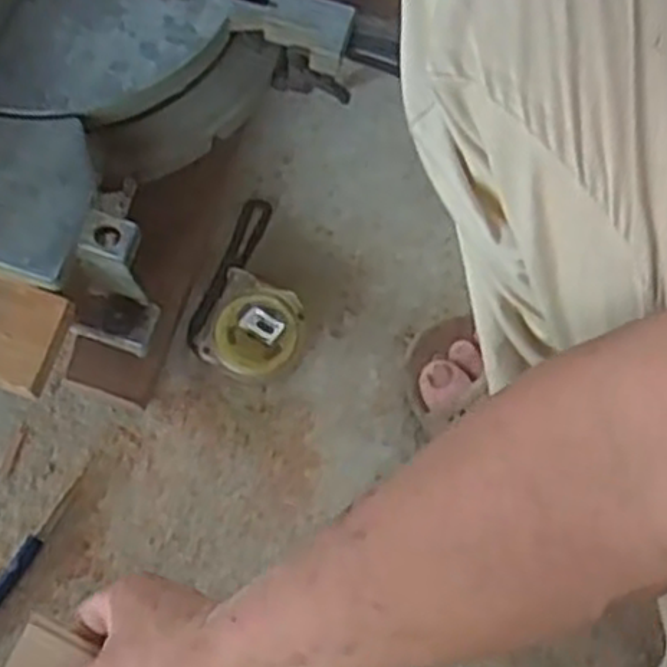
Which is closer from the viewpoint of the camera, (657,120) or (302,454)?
(657,120)

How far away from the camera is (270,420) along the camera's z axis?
656 mm

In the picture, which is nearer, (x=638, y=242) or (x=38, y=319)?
(x=638, y=242)

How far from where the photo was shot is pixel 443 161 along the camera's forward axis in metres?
0.41

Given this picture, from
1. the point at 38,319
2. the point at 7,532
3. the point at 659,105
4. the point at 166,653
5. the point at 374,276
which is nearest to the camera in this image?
the point at 659,105

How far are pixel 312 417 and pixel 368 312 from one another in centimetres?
8.4

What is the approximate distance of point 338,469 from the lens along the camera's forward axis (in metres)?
0.65

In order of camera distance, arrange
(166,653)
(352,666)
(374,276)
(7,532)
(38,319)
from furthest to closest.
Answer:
1. (374,276)
2. (7,532)
3. (38,319)
4. (166,653)
5. (352,666)

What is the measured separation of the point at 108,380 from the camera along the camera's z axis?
0.62 m

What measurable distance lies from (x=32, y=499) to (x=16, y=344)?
0.12 metres

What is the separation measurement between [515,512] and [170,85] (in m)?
0.38

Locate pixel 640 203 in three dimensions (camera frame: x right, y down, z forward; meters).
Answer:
(0.105, -0.045, 0.351)

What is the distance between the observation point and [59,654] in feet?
1.77

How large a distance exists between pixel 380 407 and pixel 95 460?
7.51 inches

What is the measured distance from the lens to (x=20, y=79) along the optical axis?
0.59 m

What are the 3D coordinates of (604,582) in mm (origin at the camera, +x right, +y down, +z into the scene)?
(93, 86, 351)

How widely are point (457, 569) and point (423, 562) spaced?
0.01 metres

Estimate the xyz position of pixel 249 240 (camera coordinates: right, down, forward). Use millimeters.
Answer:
(-60, -66, 699)

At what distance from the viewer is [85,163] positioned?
585 mm

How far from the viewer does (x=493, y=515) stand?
36.3 cm

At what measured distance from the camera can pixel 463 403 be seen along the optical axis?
2.083ft

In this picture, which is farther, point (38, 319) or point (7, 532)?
point (7, 532)

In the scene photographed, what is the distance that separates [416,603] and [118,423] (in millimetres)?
311
